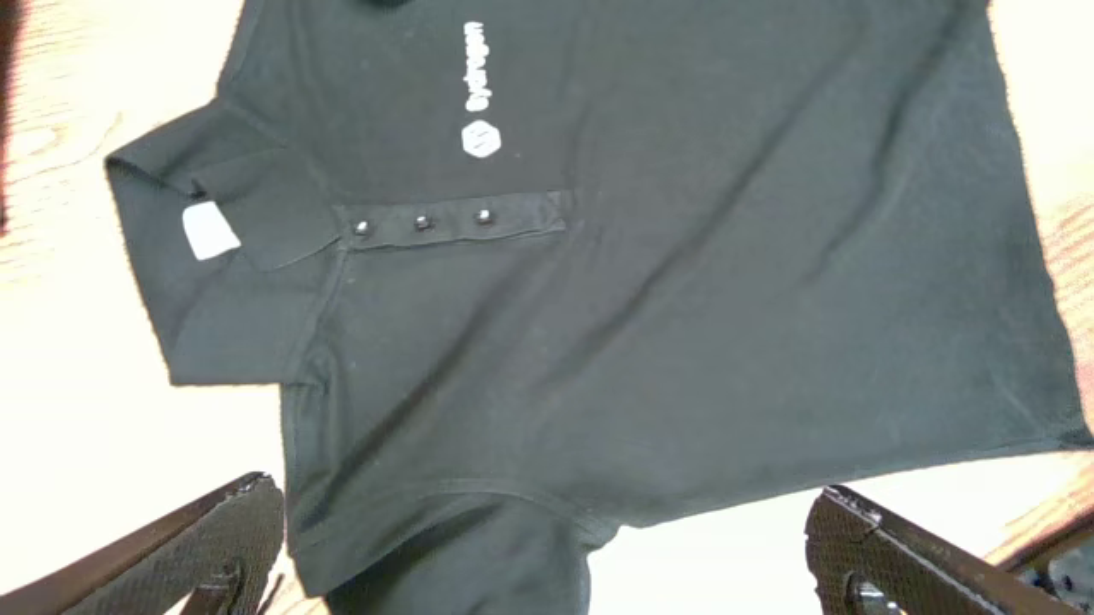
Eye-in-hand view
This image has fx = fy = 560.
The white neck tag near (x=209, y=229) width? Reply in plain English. Around 0.026 m across.
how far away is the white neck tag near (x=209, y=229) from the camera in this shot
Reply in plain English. Estimated at 0.332 m.
